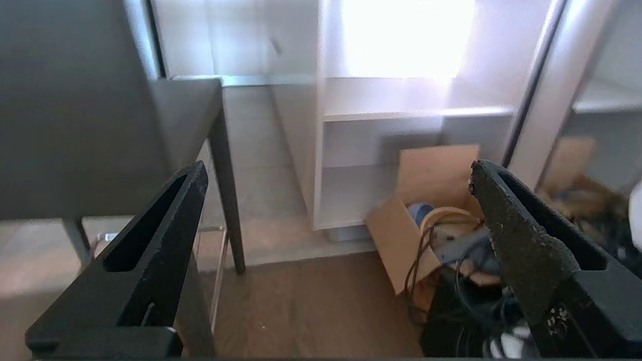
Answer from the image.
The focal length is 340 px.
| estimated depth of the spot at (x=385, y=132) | 1254 millimetres |
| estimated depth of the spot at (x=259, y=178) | 1381 millimetres |
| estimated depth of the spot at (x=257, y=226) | 1137 millimetres |
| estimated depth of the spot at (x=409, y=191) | 993 millimetres |
